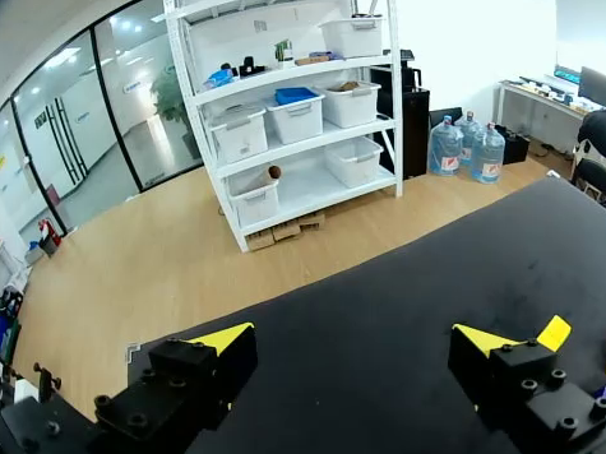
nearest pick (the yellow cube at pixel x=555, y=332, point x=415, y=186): The yellow cube at pixel x=555, y=332.
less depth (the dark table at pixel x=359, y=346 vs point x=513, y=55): The dark table at pixel x=359, y=346.
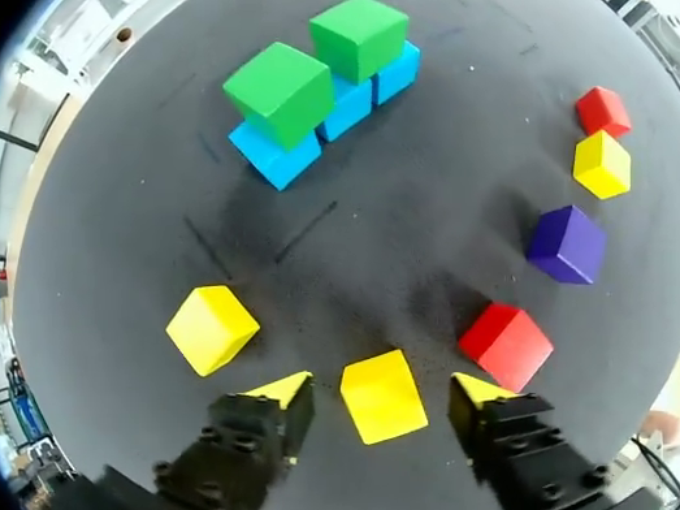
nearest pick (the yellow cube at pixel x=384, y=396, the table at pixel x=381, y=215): The yellow cube.
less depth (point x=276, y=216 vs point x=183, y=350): Point x=183, y=350.
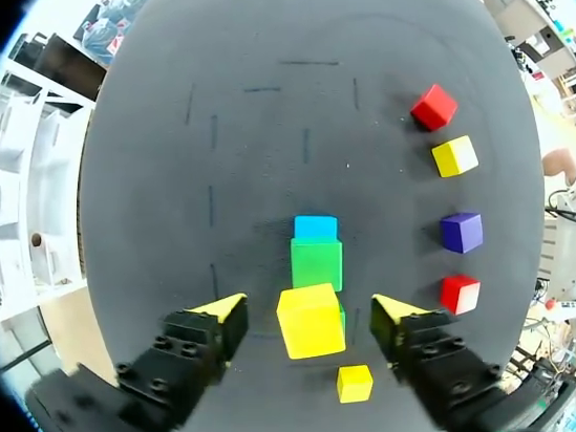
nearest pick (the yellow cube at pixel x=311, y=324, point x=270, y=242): The yellow cube at pixel x=311, y=324.
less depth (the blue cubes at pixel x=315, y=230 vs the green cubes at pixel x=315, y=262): The green cubes.
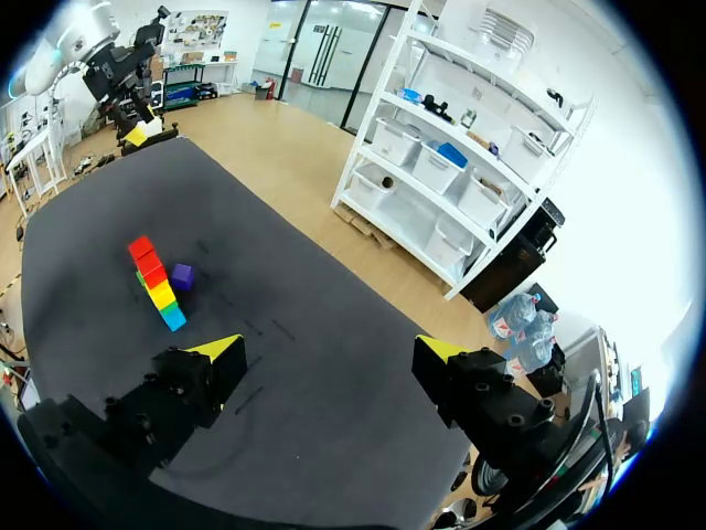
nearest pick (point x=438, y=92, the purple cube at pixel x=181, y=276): The purple cube at pixel x=181, y=276.
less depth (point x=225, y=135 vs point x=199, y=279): Point x=199, y=279.
